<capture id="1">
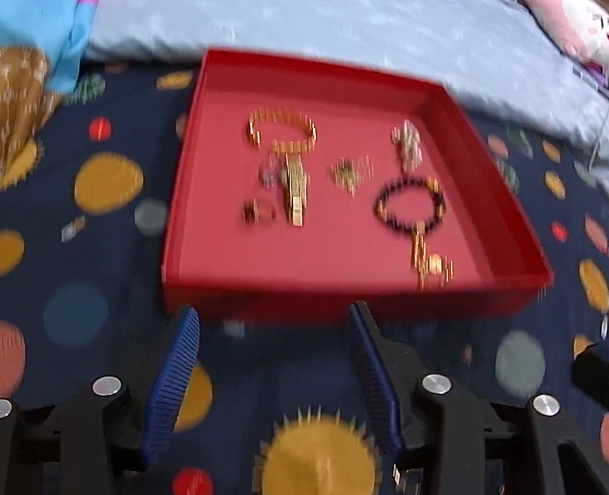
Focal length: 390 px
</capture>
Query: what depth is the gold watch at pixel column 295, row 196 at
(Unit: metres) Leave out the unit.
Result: 0.268
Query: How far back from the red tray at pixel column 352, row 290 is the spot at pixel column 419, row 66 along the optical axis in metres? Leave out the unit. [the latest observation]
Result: 0.215
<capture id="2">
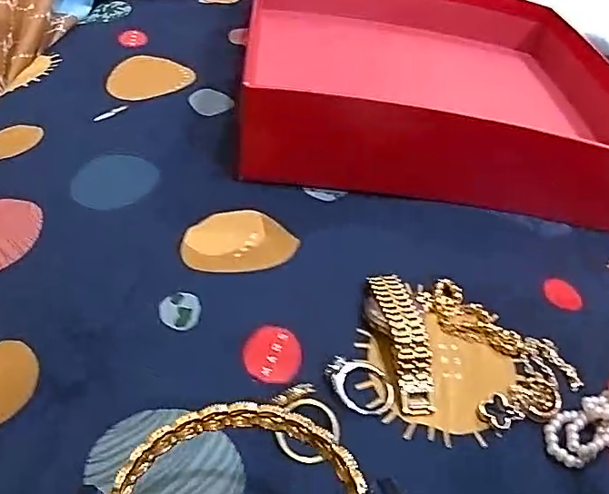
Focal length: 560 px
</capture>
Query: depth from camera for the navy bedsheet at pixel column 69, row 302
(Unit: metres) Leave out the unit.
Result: 0.190
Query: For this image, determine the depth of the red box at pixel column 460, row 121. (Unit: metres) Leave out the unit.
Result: 0.227
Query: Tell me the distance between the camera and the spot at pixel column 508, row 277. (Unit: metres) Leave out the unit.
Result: 0.234
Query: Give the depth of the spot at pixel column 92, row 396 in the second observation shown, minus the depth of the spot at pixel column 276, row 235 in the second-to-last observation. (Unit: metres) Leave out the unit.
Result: -0.093
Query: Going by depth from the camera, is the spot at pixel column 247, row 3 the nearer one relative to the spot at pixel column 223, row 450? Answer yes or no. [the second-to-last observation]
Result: no
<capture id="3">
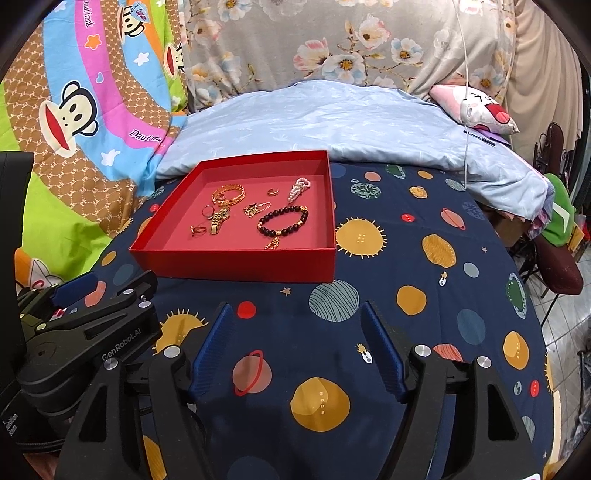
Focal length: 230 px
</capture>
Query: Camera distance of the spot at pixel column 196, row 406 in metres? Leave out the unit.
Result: 0.147
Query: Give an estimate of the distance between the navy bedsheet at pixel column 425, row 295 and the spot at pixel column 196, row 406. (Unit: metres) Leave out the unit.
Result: 0.245
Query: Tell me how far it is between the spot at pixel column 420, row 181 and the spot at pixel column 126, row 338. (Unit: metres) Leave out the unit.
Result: 0.465
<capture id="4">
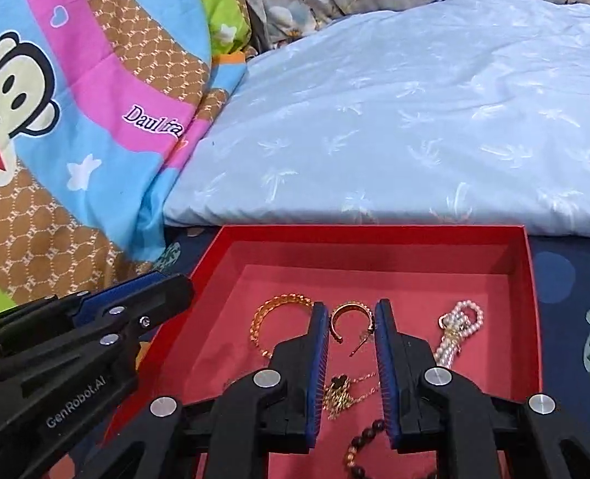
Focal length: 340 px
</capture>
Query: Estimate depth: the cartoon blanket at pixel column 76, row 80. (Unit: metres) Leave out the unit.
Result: 0.416
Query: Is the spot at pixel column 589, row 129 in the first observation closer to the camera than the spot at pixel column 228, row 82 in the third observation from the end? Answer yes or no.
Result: no
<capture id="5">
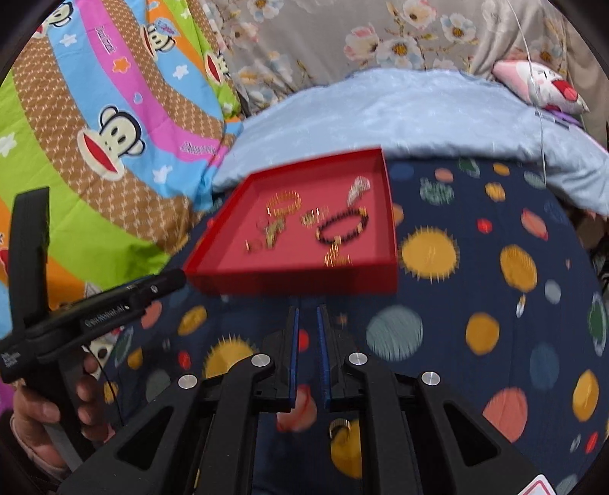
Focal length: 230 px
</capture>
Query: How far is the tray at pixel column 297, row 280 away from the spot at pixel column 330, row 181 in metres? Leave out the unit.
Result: 0.227
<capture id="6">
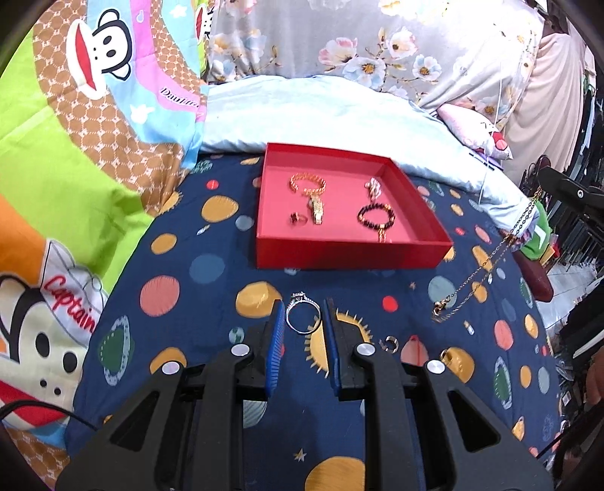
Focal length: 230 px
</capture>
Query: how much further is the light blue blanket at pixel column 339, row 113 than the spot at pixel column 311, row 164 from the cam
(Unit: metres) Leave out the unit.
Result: 0.228
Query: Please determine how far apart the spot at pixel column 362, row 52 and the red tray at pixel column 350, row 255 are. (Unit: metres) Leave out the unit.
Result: 1.128
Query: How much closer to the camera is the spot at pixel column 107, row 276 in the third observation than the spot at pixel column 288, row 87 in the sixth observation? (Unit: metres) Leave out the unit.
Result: 0.573
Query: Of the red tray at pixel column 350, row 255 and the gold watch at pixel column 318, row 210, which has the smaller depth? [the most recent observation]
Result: red tray
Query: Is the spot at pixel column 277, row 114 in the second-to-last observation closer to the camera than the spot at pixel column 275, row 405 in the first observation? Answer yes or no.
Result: no
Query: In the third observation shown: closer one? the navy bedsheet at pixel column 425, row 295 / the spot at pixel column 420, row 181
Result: navy bedsheet at pixel column 425, row 295
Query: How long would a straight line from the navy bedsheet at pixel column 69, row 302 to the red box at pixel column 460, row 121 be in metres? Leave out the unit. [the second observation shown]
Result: 0.172
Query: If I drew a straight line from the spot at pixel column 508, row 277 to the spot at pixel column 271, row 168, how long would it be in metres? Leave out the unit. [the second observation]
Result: 0.113
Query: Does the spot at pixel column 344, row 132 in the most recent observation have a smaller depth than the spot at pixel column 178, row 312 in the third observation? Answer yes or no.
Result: no
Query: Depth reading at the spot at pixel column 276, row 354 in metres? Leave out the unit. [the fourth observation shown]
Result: 0.093
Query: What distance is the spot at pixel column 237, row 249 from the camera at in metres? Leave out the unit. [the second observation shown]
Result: 0.221
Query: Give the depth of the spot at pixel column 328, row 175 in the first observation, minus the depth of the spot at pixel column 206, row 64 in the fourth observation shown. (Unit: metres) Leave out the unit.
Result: -0.261
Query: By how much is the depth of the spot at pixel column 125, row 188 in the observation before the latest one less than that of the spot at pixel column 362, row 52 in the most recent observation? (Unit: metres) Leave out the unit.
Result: 0.413
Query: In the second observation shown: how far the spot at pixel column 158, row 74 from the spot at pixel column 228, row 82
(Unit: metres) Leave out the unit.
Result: 0.044
